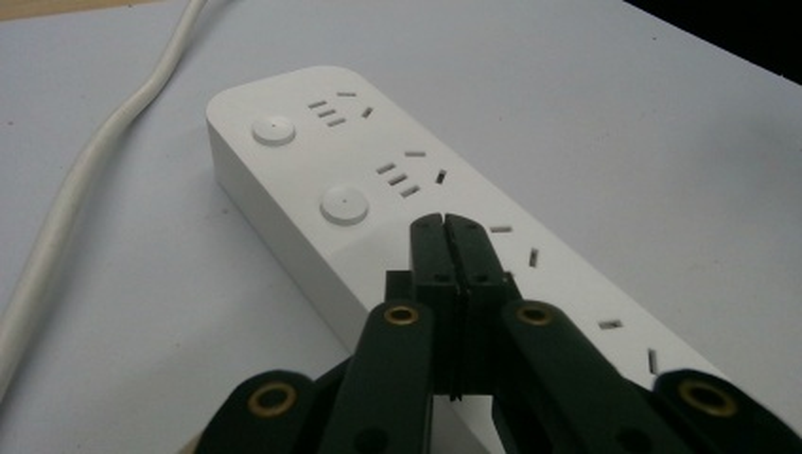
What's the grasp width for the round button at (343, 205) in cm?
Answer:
approximately 1.4 cm
